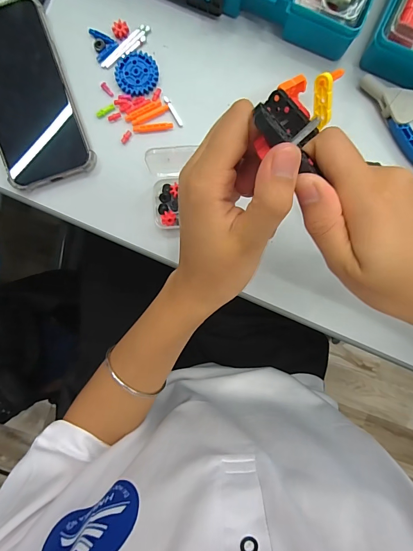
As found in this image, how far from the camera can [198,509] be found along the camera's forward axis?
217 mm

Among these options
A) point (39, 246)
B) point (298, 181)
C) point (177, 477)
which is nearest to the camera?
point (298, 181)

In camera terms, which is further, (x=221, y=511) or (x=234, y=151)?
(x=221, y=511)

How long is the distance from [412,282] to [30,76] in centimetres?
35.0

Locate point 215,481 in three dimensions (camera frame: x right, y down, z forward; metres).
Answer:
(0.007, 0.150, 0.236)

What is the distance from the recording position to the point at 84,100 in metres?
0.31

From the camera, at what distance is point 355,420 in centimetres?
93.8

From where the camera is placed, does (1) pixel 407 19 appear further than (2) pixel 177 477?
Yes

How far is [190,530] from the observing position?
0.671 feet

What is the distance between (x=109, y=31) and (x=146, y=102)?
0.08 meters

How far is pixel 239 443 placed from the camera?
0.28 meters

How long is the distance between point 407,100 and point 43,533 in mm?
443

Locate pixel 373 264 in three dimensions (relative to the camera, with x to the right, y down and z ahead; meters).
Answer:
(0.089, -0.006, 0.172)

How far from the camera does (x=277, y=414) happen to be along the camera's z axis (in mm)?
340

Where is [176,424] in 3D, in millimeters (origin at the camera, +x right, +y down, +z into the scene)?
(-28, 141, 305)

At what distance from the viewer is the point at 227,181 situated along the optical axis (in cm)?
17.9

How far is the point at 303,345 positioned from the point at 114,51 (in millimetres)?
417

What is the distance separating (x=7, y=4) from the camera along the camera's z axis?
0.29 m

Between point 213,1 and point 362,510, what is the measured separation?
0.41m

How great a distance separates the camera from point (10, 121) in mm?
299

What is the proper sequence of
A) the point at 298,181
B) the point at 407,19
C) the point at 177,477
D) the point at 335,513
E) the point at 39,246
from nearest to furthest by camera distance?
the point at 298,181, the point at 335,513, the point at 177,477, the point at 407,19, the point at 39,246

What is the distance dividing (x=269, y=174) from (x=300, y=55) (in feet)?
0.74
